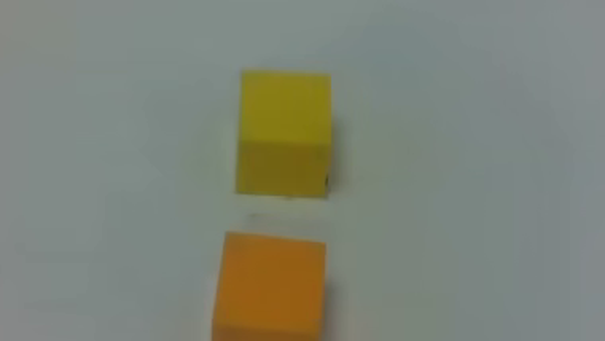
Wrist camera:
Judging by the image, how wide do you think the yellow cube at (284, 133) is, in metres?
Something like 0.040 metres.
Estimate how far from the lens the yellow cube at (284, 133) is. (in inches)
I'd estimate 16.3 inches.
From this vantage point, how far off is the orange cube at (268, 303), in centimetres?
36.3 centimetres, roughly.
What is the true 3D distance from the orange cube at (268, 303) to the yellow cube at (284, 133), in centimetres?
It's about 8.3 centimetres.
